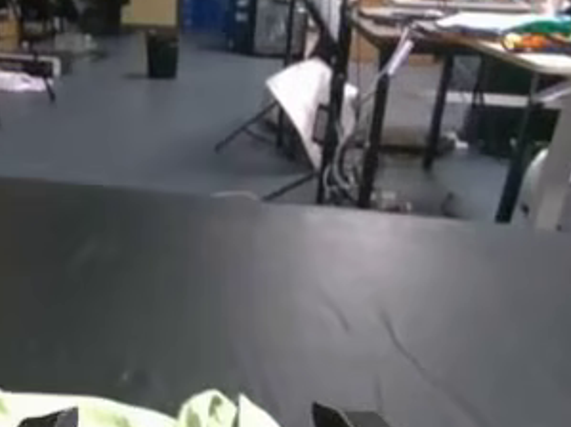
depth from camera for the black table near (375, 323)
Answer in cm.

approx. 41.0 centimetres

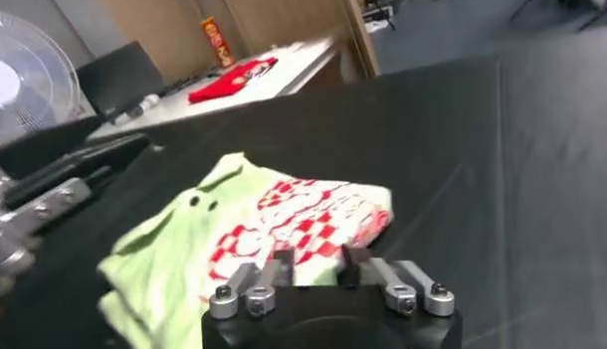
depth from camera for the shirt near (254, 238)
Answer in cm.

approx. 27.0 centimetres

